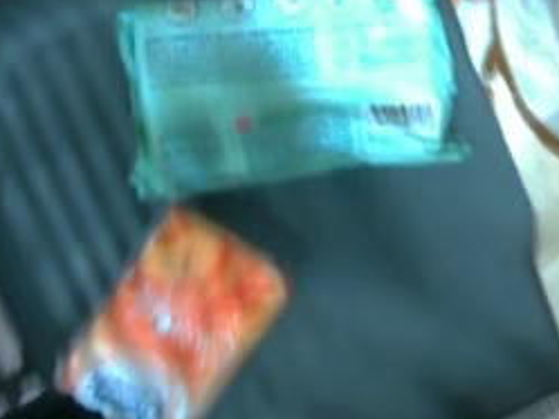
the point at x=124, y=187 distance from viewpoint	30.4 centimeters
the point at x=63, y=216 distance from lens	30.6 centimeters
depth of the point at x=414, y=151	27.5 centimeters
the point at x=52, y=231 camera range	30.6 centimeters
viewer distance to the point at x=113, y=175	30.4 centimeters
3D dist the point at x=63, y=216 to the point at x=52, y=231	0.7 centimeters
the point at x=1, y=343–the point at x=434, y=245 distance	16.3 centimeters
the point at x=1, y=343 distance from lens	28.4 centimeters
